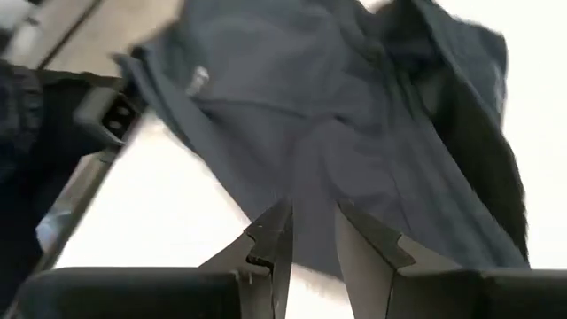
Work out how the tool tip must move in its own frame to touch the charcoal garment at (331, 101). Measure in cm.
3.9 right, 0.8 up, 20.7 forward
